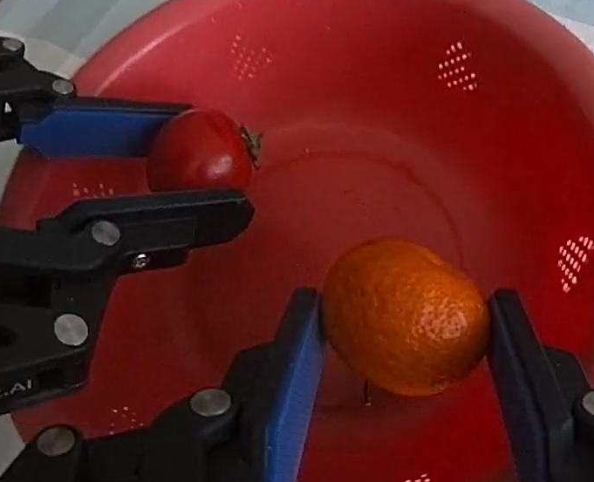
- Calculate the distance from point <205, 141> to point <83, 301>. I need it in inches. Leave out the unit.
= 2.4
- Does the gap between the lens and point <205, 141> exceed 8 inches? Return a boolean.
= false
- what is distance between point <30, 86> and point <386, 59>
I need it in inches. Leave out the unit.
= 4.8
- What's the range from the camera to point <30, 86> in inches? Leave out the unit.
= 5.6
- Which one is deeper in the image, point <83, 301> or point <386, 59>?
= point <386, 59>
